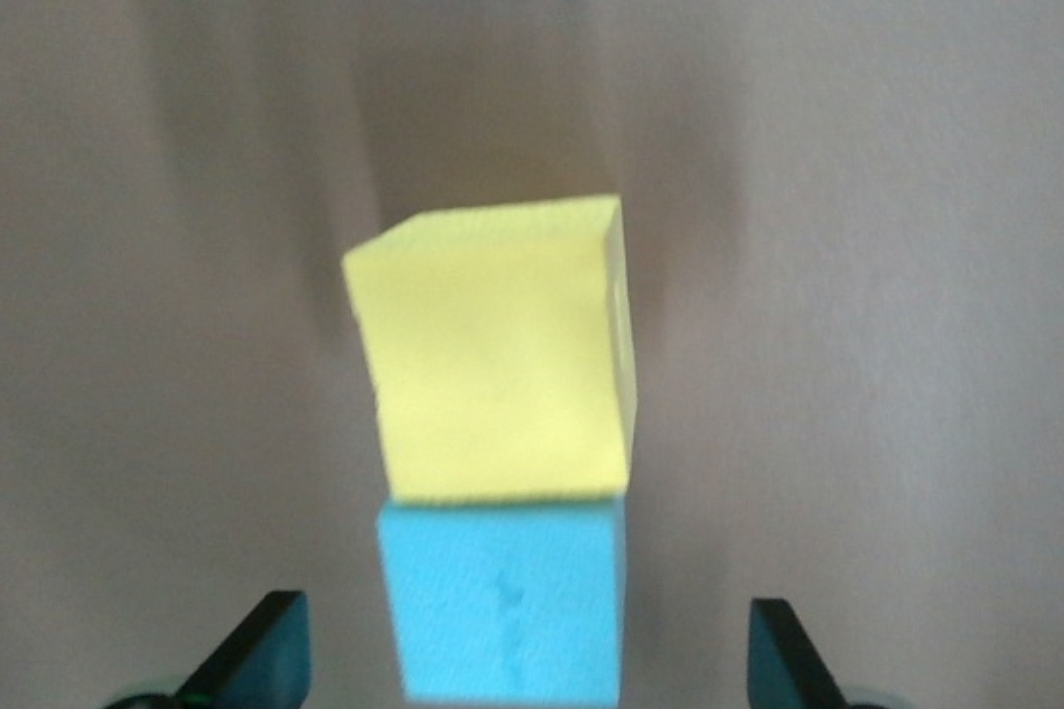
Q: Which way does the yellow block located at x=501, y=348 have to go in the picture to reach the cyan block located at x=504, y=599? Up or down?
A: Down.
Q: Is the cyan block located at x=504, y=599 narrow enough for the fingers, given they open to 0.1 meters?
A: Yes.
